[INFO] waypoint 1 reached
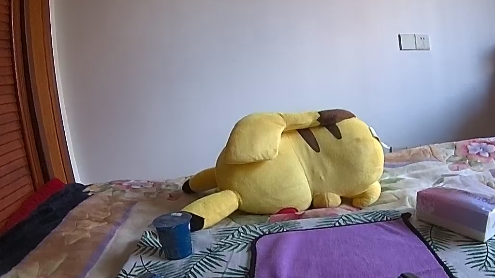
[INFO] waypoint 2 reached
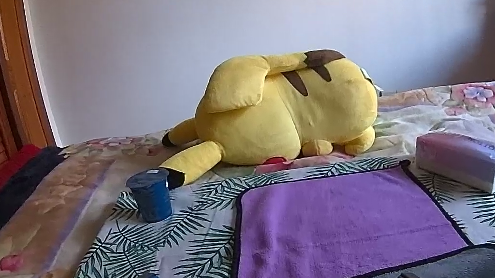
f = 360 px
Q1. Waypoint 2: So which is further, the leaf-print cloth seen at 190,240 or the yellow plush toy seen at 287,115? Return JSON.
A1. {"answer": "yellow plush toy"}

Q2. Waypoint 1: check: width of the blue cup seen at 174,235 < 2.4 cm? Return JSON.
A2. {"answer": false}

